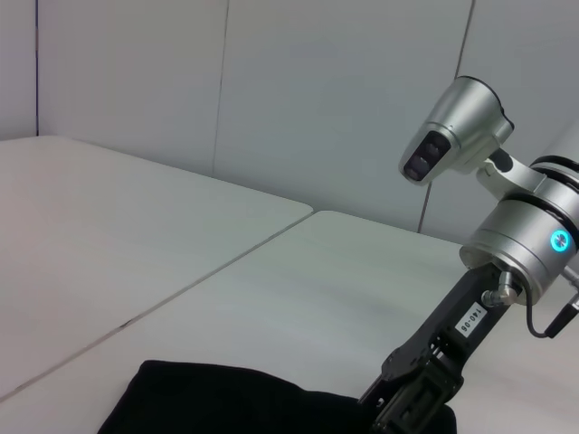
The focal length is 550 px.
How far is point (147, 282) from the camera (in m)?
0.574
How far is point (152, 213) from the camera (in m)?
0.764
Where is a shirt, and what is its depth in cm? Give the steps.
Pixel: (208, 403)
Opposite edges: (122, 397), (350, 397)
Size in the image = 350 − 122 = 228 px
True size ≈ 16.8 cm
Depth = focal length × true size / size in the image = 550 × 16.8 / 228 = 40.5 cm
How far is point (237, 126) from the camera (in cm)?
94.6
